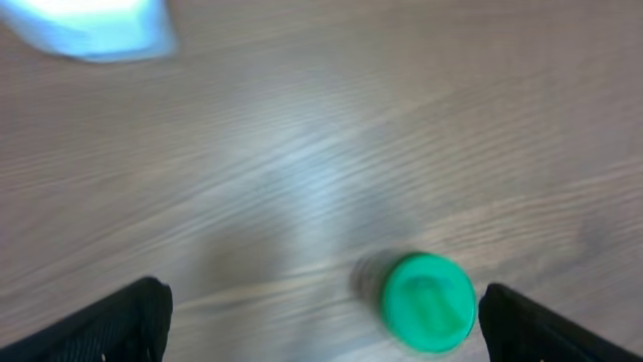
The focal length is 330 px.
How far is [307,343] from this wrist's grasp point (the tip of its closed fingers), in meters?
0.210

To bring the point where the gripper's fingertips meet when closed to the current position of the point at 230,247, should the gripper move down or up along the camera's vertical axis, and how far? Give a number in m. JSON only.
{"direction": "down", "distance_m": 0.023}

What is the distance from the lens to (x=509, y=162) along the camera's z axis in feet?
1.078

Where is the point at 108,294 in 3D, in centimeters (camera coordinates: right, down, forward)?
(-17.4, 9.1, 26.2)

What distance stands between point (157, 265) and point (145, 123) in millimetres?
124

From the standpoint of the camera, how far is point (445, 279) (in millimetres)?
216

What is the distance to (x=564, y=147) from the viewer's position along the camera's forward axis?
1.116ft

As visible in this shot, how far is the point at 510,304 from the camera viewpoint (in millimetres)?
81

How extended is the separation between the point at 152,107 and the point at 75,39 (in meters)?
0.073

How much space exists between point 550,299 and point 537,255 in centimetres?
4.2

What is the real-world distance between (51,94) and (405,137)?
0.318 metres

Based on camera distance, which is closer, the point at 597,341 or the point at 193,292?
the point at 597,341

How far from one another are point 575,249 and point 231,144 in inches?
13.87

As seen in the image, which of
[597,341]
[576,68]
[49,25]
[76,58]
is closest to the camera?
[597,341]

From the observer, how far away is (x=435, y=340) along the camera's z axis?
21.0 centimetres

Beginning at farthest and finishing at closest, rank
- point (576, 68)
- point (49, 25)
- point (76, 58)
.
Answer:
point (576, 68) → point (76, 58) → point (49, 25)

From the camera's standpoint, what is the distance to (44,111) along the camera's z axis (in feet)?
0.903

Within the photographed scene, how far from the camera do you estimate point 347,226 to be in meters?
0.296

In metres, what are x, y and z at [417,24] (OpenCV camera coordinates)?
(0.098, -0.163, 0.337)

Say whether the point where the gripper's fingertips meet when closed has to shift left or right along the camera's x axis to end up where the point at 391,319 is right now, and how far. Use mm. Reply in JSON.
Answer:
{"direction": "right", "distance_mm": 44}

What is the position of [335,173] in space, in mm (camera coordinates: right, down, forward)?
(11, -8, 302)

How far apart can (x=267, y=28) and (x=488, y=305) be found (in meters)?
0.305

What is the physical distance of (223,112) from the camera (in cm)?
29.6

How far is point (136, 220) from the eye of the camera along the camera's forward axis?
0.273 meters

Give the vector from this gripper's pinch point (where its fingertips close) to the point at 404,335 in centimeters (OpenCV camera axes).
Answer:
(5.3, 6.4, 11.2)

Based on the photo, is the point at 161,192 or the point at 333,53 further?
the point at 333,53

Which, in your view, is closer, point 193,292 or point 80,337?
point 80,337
